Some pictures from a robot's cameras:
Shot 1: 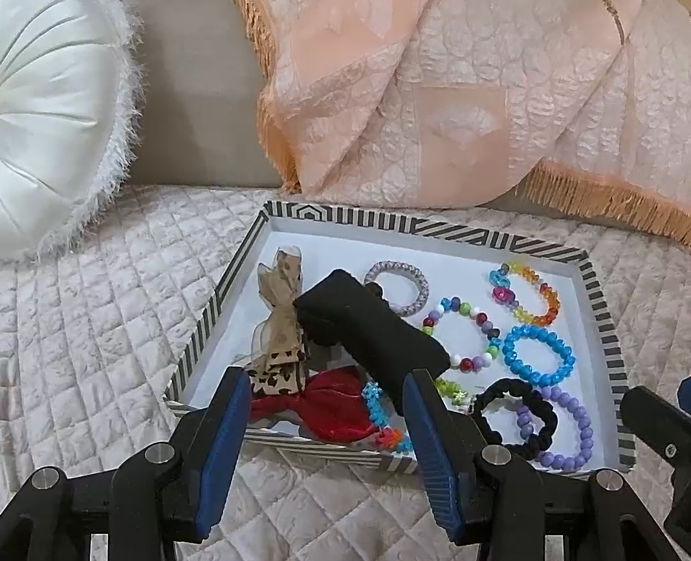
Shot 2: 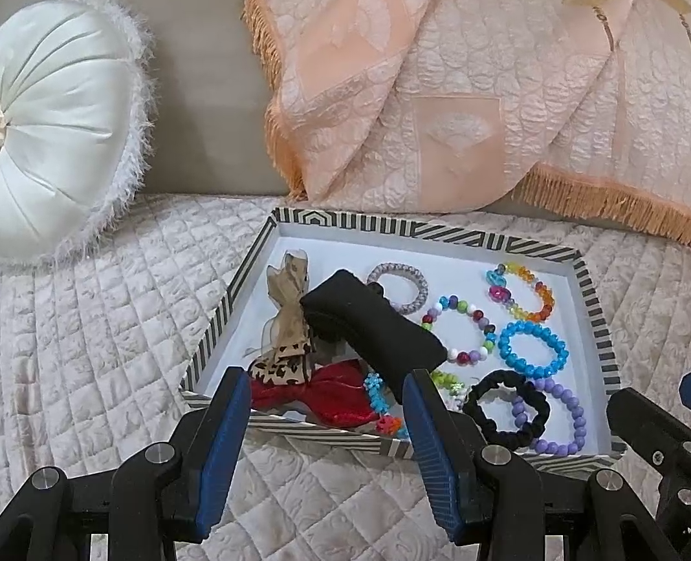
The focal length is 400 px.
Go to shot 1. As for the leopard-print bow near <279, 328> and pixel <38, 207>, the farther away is pixel <38, 207>.
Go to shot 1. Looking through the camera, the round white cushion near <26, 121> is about 30.2 cm away.
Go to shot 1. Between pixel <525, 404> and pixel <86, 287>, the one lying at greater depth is pixel <86, 287>.
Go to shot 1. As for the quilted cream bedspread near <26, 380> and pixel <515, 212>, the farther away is pixel <515, 212>.
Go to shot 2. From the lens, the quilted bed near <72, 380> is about 29.4 cm away.
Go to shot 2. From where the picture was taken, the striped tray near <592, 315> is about 31.9 cm away.
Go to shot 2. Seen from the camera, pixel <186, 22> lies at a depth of 40.0 cm.
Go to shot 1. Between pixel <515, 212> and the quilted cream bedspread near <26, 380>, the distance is 55.4 cm.
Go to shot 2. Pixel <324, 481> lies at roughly 24.6 cm from the camera.
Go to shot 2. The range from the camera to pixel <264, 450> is 26.2 cm.
